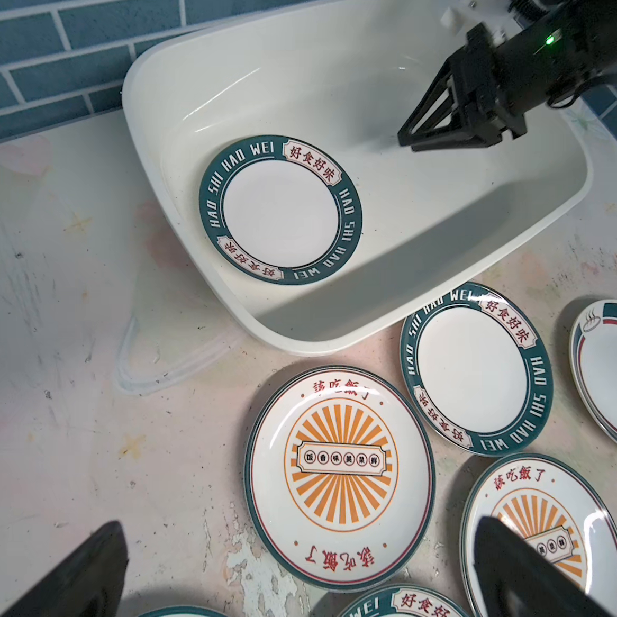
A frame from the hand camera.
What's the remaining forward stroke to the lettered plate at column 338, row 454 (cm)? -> 18.7
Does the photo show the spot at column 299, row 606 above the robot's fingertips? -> no
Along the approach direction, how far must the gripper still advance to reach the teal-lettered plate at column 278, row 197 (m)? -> 0.347
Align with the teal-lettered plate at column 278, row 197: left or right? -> left
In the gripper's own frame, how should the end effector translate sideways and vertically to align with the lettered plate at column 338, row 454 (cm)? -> right by 3.5 and down by 17.4
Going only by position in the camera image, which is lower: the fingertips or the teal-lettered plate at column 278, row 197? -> the fingertips
